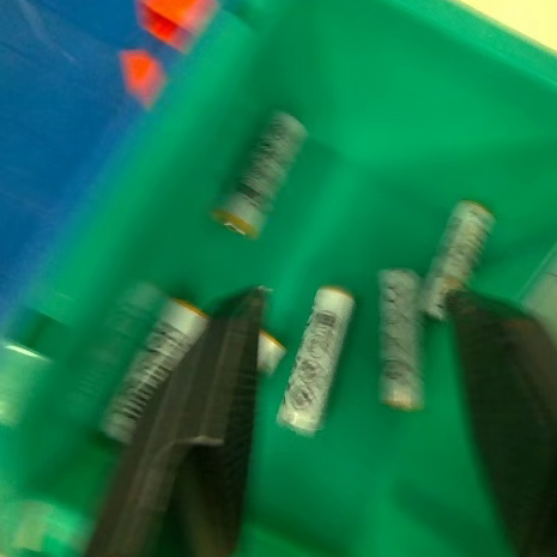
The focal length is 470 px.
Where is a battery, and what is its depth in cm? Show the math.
Location: (302, 410)
Edge pixels: (295, 429), (340, 289)
Size in pixels = √((340 - 295)² + (429 - 289)²) = 147 px
Actual size ≈ 5.4 cm
Distance from the camera = focal length × actual size / size in pixels = 470 × 5.4 / 147 = 17.3 cm
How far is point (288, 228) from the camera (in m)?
0.191
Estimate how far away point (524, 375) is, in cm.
6.6
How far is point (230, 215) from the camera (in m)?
0.177
